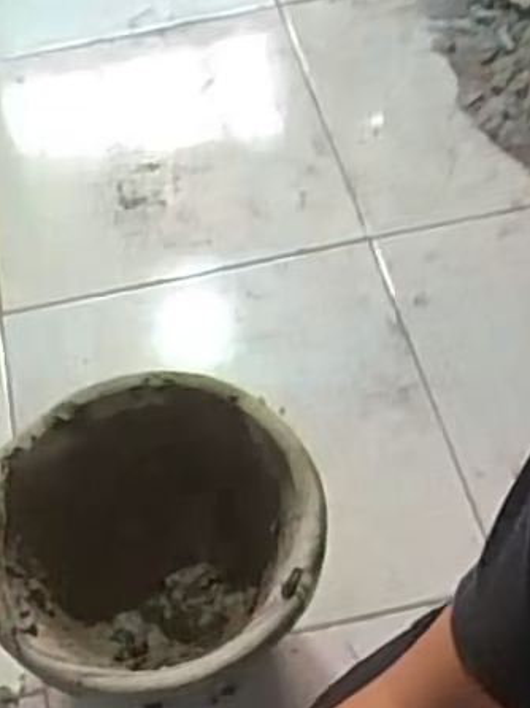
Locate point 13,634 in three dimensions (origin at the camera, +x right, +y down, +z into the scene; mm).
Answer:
(-177, 197, 686)

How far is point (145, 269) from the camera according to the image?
108.2 centimetres

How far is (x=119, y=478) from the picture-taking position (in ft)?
2.65

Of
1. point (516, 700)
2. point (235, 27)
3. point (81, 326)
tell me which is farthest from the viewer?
point (235, 27)

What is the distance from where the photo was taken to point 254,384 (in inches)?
39.54

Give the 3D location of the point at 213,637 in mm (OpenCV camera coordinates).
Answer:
(-43, 236, 823)

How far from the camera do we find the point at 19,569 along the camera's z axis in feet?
2.48

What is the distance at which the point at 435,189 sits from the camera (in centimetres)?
113.2

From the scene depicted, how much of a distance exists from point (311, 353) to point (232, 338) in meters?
0.09

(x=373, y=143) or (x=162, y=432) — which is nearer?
(x=162, y=432)

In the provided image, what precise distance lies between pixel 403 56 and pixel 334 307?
383 millimetres

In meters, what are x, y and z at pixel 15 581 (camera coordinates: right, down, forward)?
(-0.187, 0.170, 0.731)

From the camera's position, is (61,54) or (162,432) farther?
(61,54)

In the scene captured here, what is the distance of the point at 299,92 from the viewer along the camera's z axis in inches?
47.48

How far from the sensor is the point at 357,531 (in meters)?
0.91

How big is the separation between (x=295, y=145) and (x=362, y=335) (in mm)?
258

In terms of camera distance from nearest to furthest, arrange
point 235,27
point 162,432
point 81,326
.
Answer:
point 162,432
point 81,326
point 235,27

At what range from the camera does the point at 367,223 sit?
3.618 feet

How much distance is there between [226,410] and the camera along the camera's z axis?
0.82 metres

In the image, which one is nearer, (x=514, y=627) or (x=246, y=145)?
(x=514, y=627)

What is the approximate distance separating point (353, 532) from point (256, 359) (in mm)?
209

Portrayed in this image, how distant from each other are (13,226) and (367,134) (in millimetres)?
415

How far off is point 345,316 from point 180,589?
1.154ft
